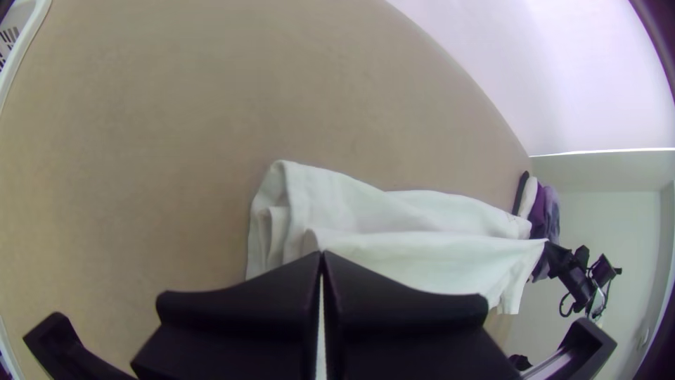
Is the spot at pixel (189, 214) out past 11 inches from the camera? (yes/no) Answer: no
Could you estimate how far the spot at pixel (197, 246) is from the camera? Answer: 5.6 inches
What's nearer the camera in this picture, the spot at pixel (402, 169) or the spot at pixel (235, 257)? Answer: the spot at pixel (235, 257)
